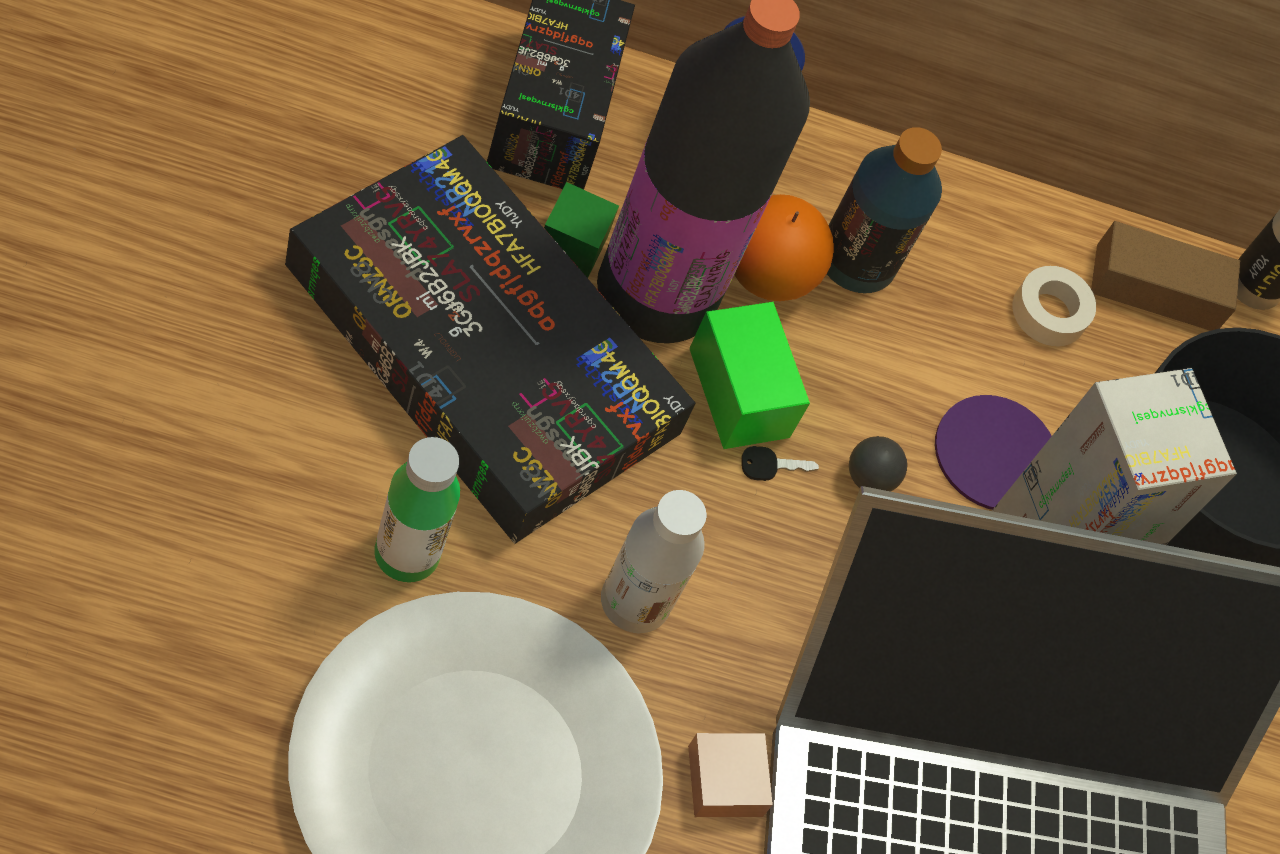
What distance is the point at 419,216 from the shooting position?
146.6 centimetres

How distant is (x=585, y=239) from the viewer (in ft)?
4.900

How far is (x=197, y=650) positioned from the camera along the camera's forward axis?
1.337 metres

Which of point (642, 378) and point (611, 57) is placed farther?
point (611, 57)

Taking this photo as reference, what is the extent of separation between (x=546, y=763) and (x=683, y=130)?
399 mm

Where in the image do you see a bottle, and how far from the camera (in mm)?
[419,511], 1305 mm

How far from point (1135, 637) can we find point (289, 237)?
0.607 m

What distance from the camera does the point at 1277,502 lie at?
1558mm

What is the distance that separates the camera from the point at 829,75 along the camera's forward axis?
1950 mm

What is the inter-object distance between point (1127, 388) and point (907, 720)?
252 mm

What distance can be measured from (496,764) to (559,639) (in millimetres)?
91

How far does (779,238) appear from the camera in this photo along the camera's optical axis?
1496 mm

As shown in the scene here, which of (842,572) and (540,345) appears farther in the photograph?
(540,345)

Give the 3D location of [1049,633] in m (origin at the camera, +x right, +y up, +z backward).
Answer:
(0.253, -0.127, -1.342)

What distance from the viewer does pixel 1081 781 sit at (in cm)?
141.1

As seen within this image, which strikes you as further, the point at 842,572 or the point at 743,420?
the point at 743,420

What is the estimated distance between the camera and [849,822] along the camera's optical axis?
1.361 meters

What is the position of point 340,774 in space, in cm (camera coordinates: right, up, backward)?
(-18.0, -20.9, -130.9)
